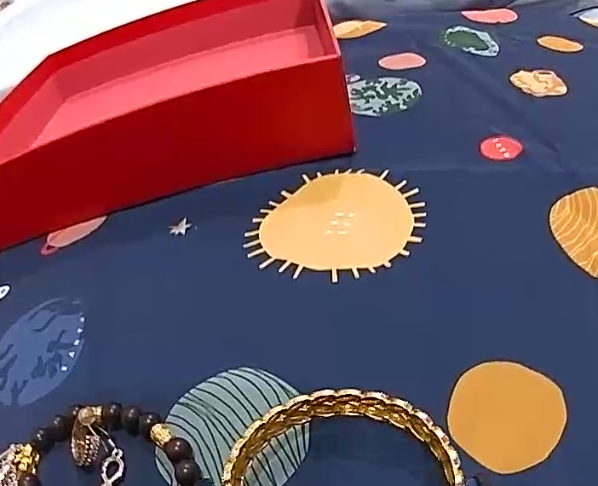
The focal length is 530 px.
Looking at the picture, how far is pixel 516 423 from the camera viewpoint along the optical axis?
0.424ft

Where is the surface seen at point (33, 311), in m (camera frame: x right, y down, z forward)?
(-0.120, 0.025, 0.217)

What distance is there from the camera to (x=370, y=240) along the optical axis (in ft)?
0.65

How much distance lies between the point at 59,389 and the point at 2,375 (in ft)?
0.12

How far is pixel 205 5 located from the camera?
41.3cm

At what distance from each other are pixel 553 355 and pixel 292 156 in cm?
14.8

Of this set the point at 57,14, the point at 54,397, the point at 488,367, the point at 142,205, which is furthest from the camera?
the point at 57,14

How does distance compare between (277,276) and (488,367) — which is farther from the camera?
(277,276)

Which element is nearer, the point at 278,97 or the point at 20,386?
the point at 20,386

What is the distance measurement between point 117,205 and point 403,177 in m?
0.14

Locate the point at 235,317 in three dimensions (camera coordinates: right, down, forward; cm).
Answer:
(-2.2, 2.6, 18.3)

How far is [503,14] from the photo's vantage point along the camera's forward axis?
40.0 centimetres

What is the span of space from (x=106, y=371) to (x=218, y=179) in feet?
0.36

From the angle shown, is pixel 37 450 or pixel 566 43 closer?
pixel 37 450

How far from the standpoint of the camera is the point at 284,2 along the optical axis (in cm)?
41.5

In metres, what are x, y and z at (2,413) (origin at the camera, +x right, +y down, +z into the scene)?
(-0.117, 0.059, 0.175)

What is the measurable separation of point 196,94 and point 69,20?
0.50 metres

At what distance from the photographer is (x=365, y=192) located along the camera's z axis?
0.22 m

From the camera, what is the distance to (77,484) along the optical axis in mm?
145

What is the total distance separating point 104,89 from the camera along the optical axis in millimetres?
427

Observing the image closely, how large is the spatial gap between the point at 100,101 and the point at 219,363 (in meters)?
0.32

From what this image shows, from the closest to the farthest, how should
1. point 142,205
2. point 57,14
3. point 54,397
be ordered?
point 54,397
point 142,205
point 57,14

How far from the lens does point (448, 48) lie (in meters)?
0.34
